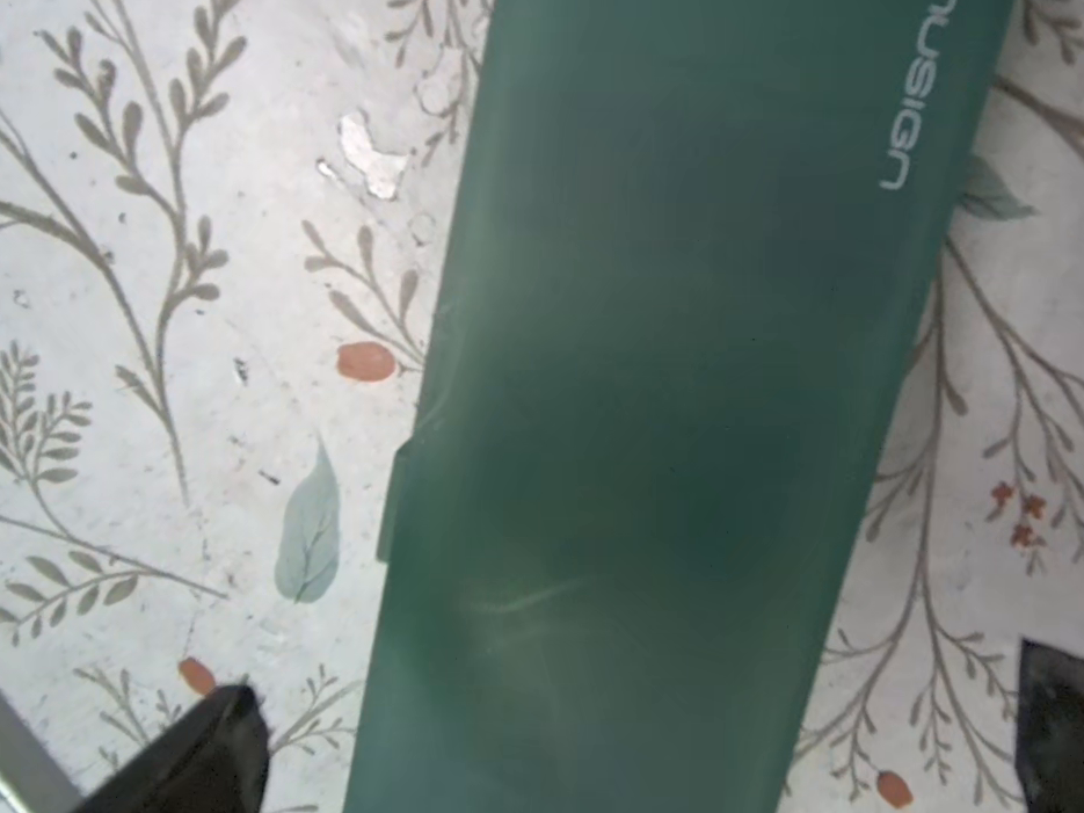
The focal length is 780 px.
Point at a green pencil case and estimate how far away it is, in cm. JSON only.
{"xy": [748, 22], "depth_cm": 10.5}
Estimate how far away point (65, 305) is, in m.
0.14
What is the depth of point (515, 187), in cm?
10.9
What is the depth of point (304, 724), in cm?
15.5
